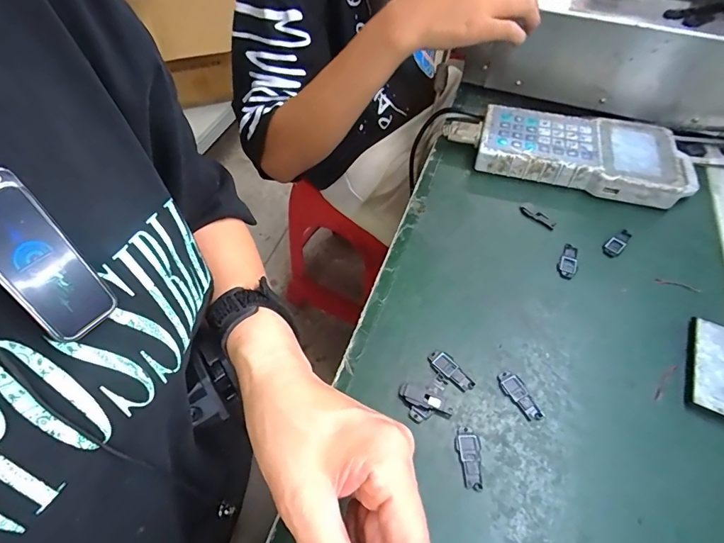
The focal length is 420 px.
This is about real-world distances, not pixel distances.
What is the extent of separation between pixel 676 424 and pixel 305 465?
0.914 ft

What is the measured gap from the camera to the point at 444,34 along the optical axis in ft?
1.309

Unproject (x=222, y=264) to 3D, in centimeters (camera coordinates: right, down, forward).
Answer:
(-10.3, -0.6, 30.6)

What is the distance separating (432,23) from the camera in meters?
0.389

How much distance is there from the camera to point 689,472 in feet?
0.935

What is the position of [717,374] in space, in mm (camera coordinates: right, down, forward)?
(269, 78, 315)

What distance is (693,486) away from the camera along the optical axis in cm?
28.0

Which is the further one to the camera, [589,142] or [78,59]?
[589,142]

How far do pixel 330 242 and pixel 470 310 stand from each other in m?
0.998

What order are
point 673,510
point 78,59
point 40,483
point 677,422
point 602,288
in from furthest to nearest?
point 602,288, point 677,422, point 673,510, point 78,59, point 40,483

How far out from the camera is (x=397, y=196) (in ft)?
2.245

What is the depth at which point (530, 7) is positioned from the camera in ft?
1.313

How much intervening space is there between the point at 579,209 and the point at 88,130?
0.421 m

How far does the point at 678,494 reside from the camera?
27.8 cm

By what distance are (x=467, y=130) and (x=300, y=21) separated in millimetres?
236

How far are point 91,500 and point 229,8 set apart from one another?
4.387 ft

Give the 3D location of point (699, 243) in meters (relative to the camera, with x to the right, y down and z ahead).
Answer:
(0.331, -0.027, 0.407)

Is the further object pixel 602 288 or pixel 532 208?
pixel 532 208

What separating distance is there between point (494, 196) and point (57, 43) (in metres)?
0.380

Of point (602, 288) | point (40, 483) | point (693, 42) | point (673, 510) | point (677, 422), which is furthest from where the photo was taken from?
point (693, 42)

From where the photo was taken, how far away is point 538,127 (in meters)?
0.460

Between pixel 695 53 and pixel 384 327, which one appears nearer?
pixel 384 327

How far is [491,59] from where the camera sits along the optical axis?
0.532 m
